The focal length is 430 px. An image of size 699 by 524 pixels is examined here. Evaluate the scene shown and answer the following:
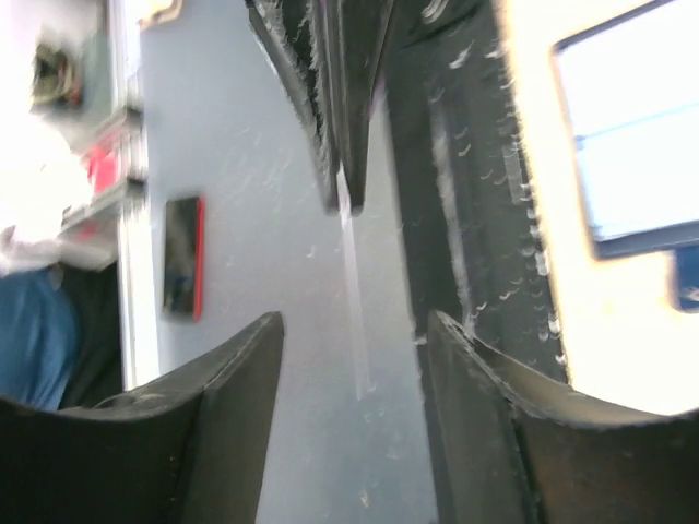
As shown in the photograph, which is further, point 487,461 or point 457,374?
point 457,374

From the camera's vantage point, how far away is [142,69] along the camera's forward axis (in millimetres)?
629

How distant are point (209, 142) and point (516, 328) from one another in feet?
1.371

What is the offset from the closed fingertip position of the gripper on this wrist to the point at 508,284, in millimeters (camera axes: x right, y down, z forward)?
(113, -6, 169)

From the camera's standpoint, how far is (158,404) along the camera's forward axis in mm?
69

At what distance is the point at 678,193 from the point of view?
253 millimetres

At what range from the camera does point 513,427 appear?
0.067 m

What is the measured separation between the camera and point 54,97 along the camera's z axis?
2.066 metres

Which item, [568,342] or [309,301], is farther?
[309,301]

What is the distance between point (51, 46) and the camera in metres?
2.081

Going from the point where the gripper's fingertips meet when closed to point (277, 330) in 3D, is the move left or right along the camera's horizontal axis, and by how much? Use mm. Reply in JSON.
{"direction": "left", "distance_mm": 24}

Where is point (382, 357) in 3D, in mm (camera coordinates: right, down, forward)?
(21, 77, 373)

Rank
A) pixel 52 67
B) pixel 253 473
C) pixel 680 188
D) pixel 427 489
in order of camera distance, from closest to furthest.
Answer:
pixel 253 473, pixel 680 188, pixel 427 489, pixel 52 67

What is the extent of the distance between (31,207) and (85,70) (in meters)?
1.962

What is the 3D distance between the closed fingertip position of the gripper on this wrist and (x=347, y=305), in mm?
247

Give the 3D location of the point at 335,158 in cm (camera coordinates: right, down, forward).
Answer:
(-0.7, -3.2, 12.7)

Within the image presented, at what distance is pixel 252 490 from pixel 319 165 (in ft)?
0.297

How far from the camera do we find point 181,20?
1.888ft

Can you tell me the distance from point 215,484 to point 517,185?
29.6 centimetres

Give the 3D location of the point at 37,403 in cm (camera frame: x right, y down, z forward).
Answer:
(-61.7, 26.0, 81.7)

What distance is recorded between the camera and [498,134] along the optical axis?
0.328 metres

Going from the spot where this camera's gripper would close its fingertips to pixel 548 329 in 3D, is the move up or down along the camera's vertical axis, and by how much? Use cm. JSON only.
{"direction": "down", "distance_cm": 2.5}

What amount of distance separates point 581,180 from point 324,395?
0.282 m

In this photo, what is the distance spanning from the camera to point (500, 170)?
32.5 centimetres

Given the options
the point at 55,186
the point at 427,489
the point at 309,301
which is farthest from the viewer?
the point at 55,186

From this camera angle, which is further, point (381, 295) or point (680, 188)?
point (381, 295)

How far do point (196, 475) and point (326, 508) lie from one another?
37.9 centimetres
